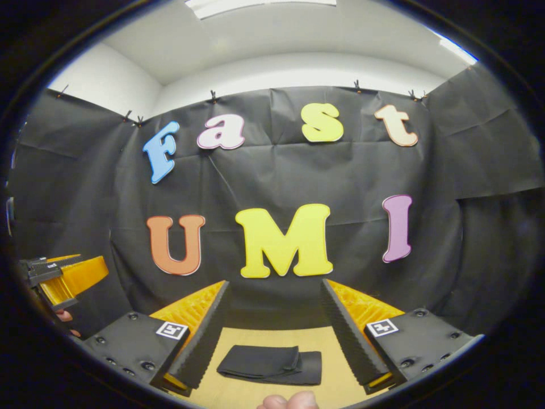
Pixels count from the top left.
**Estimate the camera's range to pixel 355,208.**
about 68.7 cm

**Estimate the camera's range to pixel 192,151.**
about 81.4 cm

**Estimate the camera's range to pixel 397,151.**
about 72.2 cm

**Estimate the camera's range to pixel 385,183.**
about 69.5 cm

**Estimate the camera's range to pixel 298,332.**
about 63.2 cm

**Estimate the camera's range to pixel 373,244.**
about 64.2 cm

